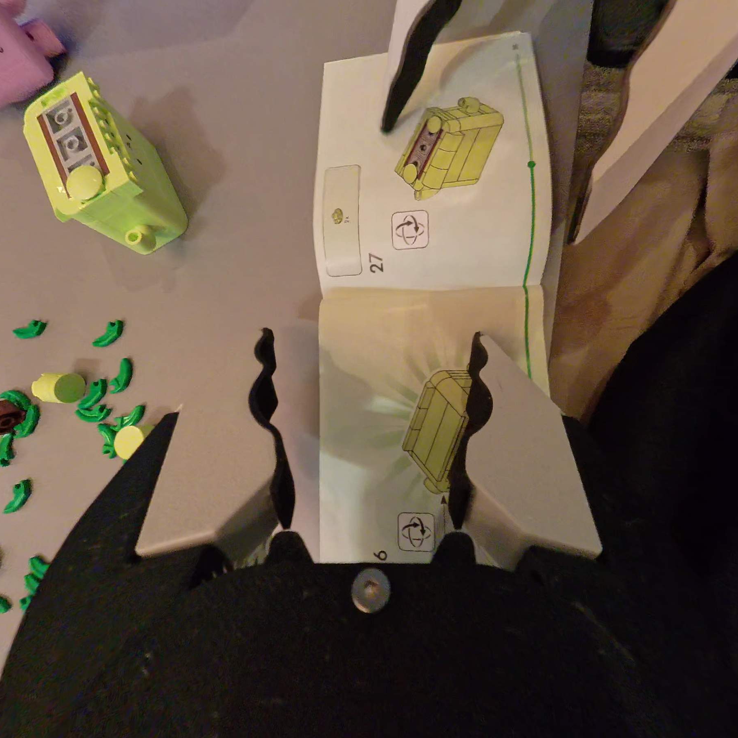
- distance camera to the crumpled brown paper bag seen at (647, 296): 15.0 cm
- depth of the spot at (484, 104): 16.2 cm
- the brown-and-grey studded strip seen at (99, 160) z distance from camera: 14.7 cm
